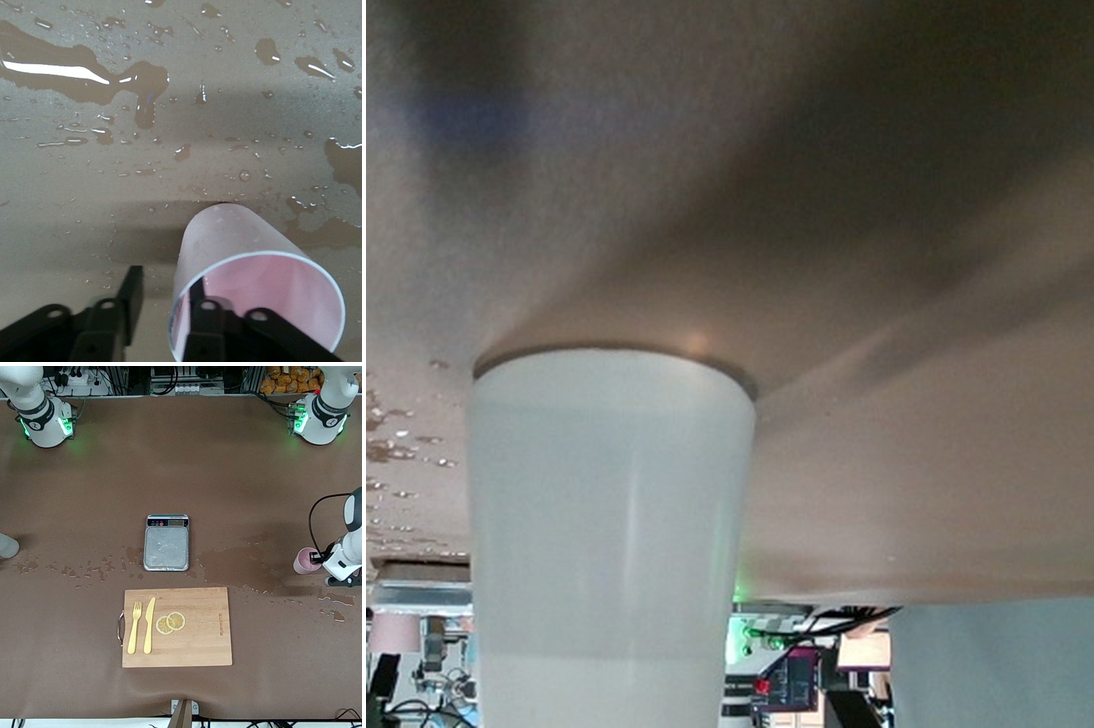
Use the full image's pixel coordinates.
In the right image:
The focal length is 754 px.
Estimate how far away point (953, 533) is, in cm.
42.2
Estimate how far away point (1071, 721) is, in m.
1.559
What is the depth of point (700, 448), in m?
0.164
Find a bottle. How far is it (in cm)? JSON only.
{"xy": [611, 599], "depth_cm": 15.2}
